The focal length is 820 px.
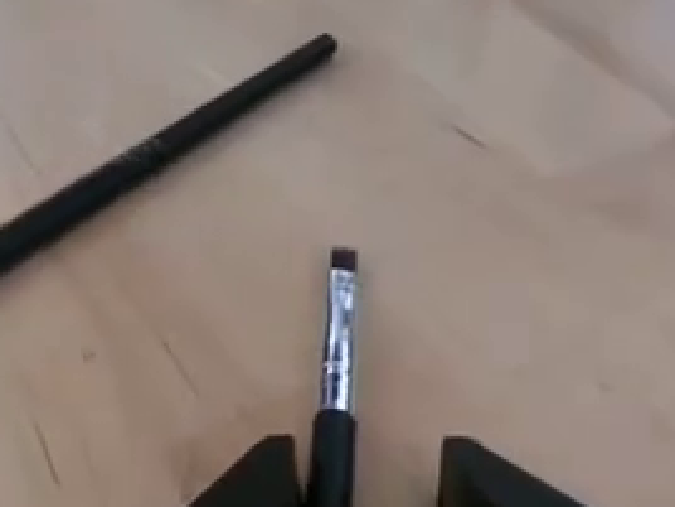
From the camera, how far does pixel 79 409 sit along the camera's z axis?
110mm

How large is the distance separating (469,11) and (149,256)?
0.10 metres

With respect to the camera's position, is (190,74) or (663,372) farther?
(190,74)

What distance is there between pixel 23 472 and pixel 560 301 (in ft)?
0.28

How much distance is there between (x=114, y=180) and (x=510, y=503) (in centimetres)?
8.9

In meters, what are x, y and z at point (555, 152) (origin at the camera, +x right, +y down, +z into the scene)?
(0.042, -0.019, 0.162)

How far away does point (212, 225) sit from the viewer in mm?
137

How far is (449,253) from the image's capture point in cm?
13.9

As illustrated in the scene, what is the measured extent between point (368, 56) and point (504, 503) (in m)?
0.12

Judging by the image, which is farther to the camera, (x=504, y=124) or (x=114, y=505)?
(x=504, y=124)

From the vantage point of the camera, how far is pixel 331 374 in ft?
0.39

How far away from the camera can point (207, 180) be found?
0.15 meters

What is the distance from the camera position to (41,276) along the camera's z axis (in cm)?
12.6

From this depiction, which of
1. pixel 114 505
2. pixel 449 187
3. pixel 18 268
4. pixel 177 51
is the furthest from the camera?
pixel 177 51

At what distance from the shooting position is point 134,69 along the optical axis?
167mm

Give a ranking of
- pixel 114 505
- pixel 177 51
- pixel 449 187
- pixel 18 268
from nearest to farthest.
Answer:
pixel 114 505 → pixel 18 268 → pixel 449 187 → pixel 177 51

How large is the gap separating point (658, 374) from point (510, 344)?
0.02m

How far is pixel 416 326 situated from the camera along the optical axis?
0.417ft

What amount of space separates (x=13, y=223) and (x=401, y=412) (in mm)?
69

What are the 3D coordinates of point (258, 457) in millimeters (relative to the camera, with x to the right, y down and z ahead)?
(-10, 25, 96)

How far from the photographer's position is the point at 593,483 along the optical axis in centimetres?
11.3

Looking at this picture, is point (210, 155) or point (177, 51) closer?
point (210, 155)

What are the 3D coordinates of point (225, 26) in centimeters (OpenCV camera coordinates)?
(-2.5, -4.8, 18.0)
